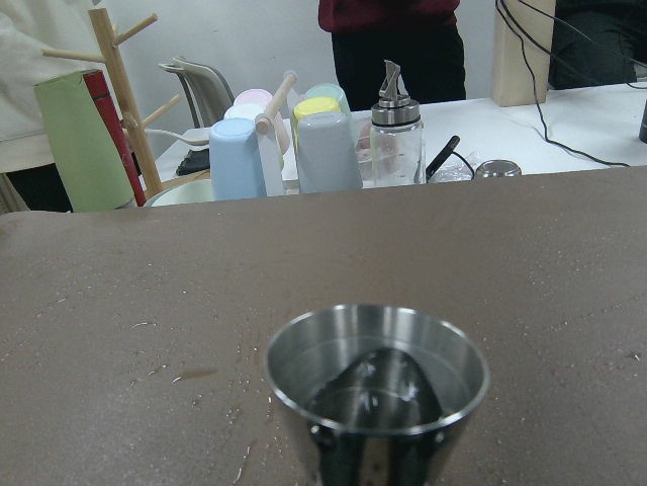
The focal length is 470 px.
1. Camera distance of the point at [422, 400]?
0.208 metres.
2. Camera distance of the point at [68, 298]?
0.361 metres.
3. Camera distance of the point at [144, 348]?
0.300 metres.
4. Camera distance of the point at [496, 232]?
0.371 metres.
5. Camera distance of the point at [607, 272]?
0.311 metres.
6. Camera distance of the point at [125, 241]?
0.433 metres.
